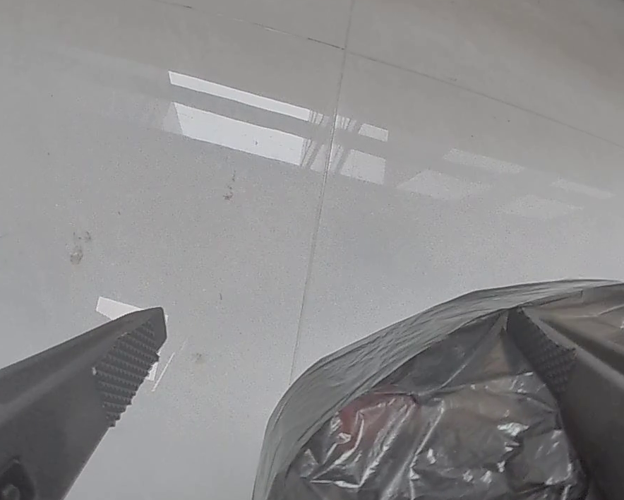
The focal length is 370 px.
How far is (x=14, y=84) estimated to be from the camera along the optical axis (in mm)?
268

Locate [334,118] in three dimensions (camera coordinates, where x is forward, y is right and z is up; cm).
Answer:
(33.6, 2.2, 12.6)

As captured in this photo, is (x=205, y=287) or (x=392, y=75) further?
(x=392, y=75)

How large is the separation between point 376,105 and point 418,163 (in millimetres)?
74

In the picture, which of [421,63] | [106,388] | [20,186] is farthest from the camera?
[421,63]

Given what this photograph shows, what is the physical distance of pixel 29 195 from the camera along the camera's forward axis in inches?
10.49

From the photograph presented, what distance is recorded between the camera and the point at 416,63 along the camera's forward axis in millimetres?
367

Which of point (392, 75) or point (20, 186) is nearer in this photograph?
point (20, 186)

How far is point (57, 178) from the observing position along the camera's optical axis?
0.274 m

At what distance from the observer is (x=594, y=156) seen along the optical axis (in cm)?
41.1

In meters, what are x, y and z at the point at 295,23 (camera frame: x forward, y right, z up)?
(0.340, -0.020, 0.240)

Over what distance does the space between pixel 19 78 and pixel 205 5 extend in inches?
8.16

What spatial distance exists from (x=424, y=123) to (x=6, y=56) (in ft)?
1.465

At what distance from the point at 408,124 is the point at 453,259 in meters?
0.144

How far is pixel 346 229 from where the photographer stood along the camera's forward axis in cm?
32.5

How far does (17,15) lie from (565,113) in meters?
0.693

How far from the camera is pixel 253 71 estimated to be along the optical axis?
32.4 cm

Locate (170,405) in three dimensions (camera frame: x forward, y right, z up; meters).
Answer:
(0.274, -0.106, -0.122)

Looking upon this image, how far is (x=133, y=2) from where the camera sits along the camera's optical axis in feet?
0.995

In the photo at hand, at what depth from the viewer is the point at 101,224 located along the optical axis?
279 millimetres

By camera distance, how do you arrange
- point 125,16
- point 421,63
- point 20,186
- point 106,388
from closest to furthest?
point 106,388
point 20,186
point 125,16
point 421,63

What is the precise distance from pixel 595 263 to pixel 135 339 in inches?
19.12

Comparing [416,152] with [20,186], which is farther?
[416,152]
